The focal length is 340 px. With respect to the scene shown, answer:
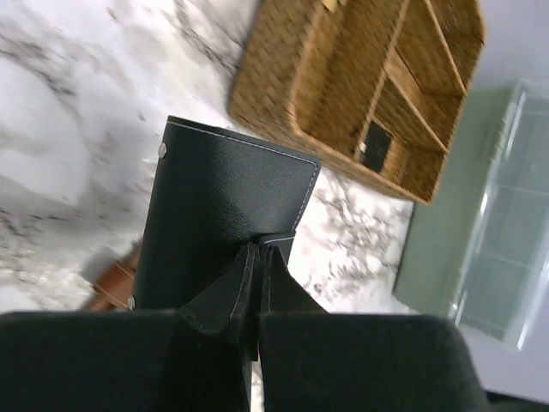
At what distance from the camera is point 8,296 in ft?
0.58

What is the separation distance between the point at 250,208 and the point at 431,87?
0.44 meters

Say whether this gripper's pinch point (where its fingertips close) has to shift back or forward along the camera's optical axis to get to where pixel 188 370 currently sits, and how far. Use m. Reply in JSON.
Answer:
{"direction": "back", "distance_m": 0.108}

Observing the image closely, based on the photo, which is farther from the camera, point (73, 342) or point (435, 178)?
point (435, 178)

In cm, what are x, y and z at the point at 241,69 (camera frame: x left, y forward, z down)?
(2.5, 23.7, -9.9)

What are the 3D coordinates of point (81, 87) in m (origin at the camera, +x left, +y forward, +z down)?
(0.104, 0.177, -0.065)

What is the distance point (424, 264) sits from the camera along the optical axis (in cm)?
60.2

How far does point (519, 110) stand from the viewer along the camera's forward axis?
48.5 centimetres

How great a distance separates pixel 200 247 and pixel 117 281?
0.09m

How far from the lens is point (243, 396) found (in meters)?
0.07

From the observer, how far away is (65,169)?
181mm

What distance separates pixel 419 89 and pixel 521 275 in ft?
1.07

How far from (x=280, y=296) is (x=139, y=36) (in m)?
0.18

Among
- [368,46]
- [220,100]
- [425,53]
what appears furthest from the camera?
[425,53]

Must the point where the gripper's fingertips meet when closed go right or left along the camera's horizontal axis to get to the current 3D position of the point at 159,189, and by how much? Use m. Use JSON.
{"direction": "left", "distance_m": 0.043}

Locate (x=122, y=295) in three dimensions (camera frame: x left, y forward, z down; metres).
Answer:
(0.096, 0.207, 0.053)

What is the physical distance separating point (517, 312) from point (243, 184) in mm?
567

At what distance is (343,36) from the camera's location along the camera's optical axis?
309 millimetres

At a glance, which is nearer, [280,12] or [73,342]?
[73,342]

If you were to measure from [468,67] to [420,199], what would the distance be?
0.21m

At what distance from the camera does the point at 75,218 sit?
0.629 feet

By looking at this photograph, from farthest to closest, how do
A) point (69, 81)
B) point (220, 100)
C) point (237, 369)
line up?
point (220, 100) → point (69, 81) → point (237, 369)

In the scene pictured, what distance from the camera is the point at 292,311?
78mm

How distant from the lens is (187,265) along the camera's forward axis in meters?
0.15

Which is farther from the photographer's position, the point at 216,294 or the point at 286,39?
the point at 286,39

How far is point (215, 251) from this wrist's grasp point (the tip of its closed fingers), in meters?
0.02

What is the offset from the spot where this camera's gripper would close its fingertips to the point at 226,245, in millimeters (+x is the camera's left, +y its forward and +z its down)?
(16, 2, -3)
